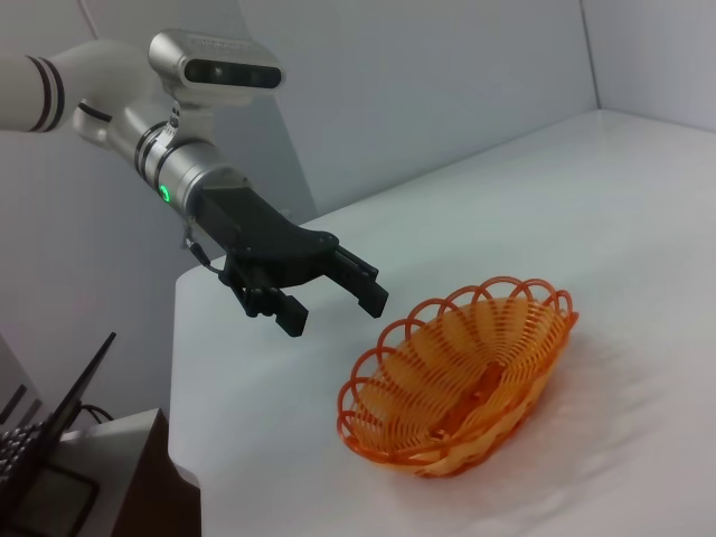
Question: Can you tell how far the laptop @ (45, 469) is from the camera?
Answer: 0.846 meters

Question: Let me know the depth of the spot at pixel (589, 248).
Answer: 0.561 meters

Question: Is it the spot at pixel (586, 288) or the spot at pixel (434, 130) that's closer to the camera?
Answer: The spot at pixel (586, 288)

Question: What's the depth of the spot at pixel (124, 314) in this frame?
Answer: 1.208 meters

